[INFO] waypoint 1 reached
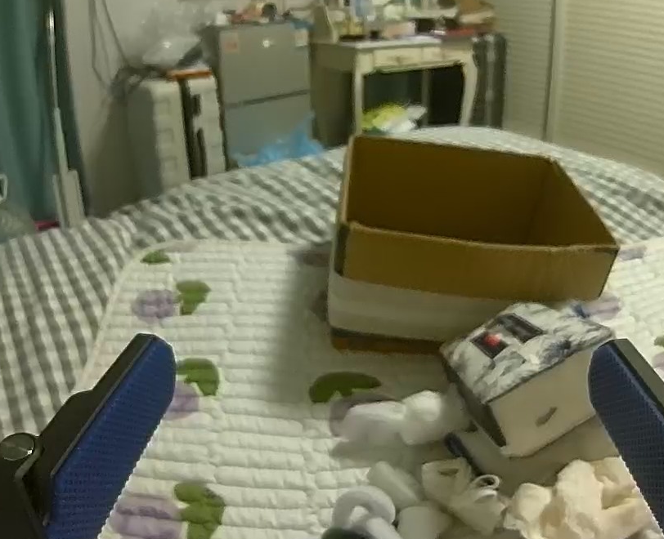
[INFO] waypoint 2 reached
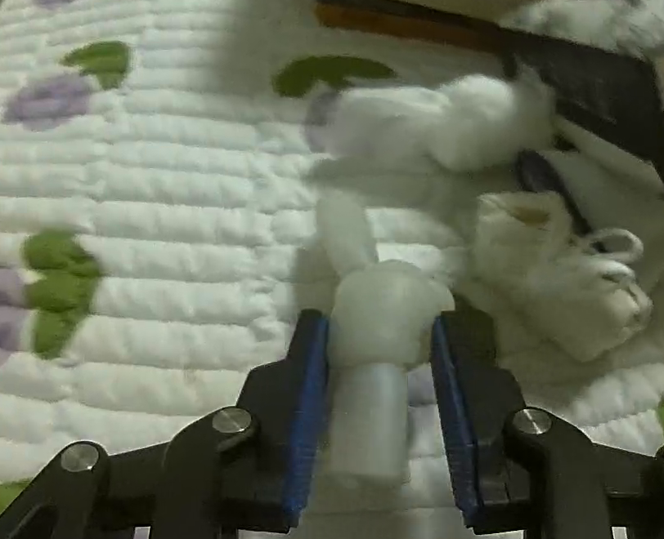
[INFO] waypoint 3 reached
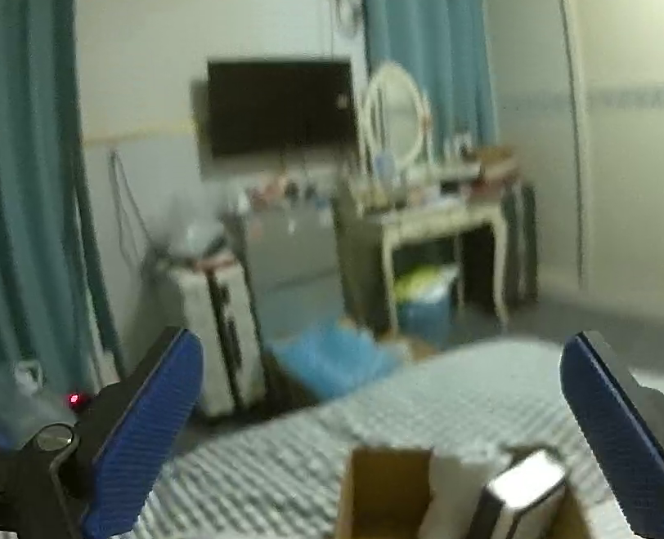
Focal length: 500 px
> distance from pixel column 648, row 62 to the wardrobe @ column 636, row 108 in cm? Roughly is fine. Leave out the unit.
23
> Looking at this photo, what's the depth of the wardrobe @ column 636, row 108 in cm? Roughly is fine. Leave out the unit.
197
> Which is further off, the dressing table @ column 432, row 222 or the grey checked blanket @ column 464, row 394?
dressing table
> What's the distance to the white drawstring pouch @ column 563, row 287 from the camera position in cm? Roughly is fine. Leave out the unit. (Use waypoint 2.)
13
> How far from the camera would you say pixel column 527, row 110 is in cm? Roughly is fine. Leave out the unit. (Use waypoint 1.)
257
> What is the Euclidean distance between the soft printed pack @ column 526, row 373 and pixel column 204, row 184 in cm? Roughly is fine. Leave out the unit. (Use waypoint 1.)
49
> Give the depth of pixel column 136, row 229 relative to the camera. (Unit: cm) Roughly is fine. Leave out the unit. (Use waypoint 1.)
52
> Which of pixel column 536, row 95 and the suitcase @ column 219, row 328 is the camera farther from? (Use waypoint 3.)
pixel column 536, row 95
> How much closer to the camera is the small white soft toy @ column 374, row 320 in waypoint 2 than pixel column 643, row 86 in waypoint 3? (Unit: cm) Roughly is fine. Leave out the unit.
178
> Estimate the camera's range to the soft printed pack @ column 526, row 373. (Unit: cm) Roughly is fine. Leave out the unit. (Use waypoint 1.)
24
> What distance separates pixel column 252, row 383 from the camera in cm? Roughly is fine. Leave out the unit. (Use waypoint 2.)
10
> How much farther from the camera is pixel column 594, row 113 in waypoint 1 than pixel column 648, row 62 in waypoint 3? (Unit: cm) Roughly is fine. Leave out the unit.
39
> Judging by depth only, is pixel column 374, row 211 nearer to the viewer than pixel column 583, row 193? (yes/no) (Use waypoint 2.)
no
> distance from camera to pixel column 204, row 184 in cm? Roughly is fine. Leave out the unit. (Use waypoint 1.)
63
